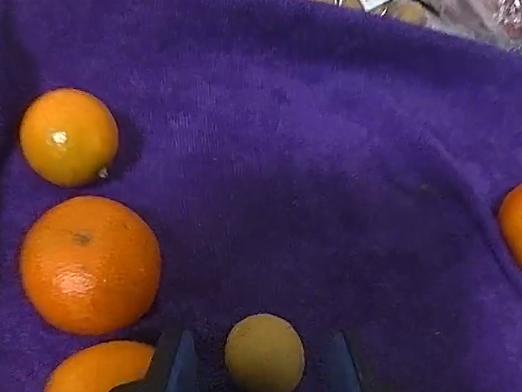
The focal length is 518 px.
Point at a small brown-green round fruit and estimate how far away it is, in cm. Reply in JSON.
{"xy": [265, 357], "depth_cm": 14.5}
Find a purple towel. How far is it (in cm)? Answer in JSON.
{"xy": [314, 149], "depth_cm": 22.1}
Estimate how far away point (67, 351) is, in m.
0.145
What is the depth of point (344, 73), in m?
0.250
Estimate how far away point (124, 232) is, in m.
0.141
